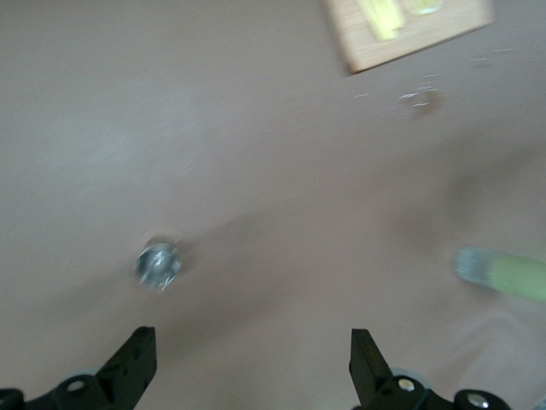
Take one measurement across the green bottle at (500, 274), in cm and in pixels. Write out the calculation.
True size ≈ 7.1 cm
Opposite edges: (497, 291), (506, 253)
Size in the image = sqrt((506 - 497)^2 + (291 - 253)^2) = 39 px
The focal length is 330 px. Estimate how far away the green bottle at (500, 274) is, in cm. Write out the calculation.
Depth = focal length * true size / size in the image = 330 * 7.1 / 39 = 60.1 cm
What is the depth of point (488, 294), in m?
0.72
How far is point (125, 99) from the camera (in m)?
0.47
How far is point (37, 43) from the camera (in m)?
0.43
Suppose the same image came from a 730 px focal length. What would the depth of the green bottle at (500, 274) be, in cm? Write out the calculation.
Depth = focal length * true size / size in the image = 730 * 7.1 / 39 = 132.9 cm
